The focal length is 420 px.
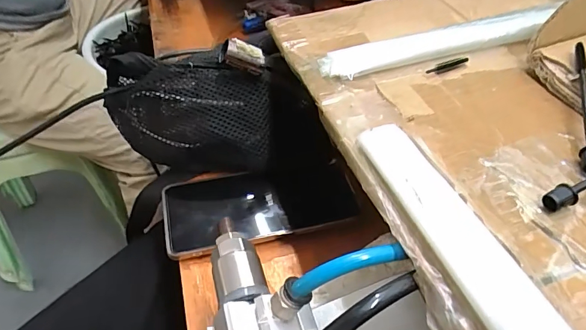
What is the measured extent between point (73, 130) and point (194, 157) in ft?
1.592

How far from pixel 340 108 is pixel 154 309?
0.286m

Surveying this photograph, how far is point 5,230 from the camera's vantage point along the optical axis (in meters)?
0.977

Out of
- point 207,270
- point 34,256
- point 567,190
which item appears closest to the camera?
point 567,190

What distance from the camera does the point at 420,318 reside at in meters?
0.230

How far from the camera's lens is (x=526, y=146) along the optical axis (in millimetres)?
235

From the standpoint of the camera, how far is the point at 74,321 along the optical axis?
15.88 inches

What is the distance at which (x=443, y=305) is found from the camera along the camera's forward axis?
16.9cm

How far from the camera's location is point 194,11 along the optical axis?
630 mm

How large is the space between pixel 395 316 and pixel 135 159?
679 millimetres

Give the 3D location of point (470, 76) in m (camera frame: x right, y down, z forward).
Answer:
(0.122, -0.061, 0.288)

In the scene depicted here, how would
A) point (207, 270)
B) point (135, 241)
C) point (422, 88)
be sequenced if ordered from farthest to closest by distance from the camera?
1. point (135, 241)
2. point (207, 270)
3. point (422, 88)

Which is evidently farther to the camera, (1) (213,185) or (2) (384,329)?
(1) (213,185)

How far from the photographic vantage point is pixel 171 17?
630mm

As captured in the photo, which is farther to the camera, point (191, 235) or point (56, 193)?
point (56, 193)

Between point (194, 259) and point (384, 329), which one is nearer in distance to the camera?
point (384, 329)

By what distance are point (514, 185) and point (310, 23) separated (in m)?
0.220

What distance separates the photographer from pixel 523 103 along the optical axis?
264 mm

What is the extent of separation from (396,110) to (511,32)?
0.128 m

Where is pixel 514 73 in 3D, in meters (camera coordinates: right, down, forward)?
(0.153, -0.063, 0.289)

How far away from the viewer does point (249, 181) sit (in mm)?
398

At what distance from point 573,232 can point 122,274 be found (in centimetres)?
37.8

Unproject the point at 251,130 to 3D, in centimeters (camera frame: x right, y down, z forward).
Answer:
(-3.7, -3.1, 37.2)
